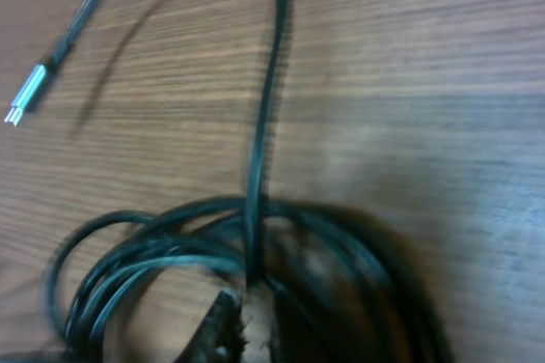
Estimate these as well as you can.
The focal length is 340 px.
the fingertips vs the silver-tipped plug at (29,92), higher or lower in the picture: lower
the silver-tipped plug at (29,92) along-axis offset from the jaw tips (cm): 13.2
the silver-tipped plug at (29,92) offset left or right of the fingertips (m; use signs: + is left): +0.139
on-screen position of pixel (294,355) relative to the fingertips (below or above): below
